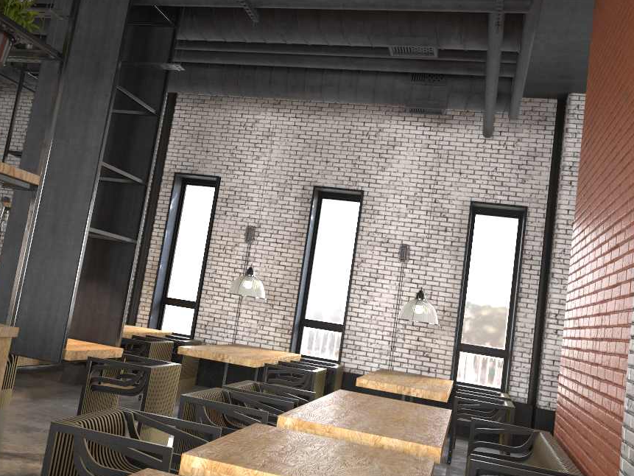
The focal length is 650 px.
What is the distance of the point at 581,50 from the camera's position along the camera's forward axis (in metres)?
7.95

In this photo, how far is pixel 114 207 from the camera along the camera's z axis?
273 inches

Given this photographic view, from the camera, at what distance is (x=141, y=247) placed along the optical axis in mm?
10761

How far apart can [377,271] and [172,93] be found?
4.66 metres

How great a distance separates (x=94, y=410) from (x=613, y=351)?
4485 mm

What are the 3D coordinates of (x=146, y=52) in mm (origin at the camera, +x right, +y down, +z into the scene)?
(-1893, -2052, 7129)

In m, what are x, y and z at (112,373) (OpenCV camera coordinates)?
(-2.69, 1.78, 8.56)

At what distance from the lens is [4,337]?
4.09 m

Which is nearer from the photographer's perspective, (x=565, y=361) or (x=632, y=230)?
(x=632, y=230)

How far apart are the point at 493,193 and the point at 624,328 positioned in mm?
6343

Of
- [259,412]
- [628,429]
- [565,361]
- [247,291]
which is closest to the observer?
[628,429]

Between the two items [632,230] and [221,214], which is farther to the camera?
[221,214]

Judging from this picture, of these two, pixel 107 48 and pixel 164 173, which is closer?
pixel 107 48

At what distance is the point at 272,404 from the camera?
5222mm

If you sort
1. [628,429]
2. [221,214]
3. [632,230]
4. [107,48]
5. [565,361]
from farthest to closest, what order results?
[221,214] > [107,48] > [565,361] > [632,230] > [628,429]

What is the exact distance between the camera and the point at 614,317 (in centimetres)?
378

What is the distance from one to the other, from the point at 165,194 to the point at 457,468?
640cm

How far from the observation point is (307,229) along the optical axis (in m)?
10.2

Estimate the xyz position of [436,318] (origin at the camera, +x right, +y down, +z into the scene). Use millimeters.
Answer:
(1471, 994, 8145)

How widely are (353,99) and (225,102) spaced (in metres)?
2.91

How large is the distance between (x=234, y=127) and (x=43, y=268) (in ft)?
17.8

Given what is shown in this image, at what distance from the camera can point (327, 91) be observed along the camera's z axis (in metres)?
8.80

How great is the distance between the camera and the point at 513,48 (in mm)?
6527
